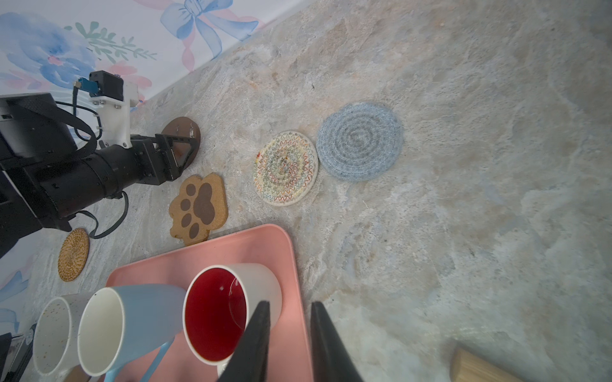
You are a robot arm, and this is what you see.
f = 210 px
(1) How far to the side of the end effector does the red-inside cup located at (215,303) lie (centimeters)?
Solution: 9.8 cm left
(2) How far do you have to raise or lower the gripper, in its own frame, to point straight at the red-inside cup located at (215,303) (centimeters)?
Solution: 15.0 cm down
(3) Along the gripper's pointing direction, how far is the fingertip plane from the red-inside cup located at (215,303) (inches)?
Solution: 4.7 in
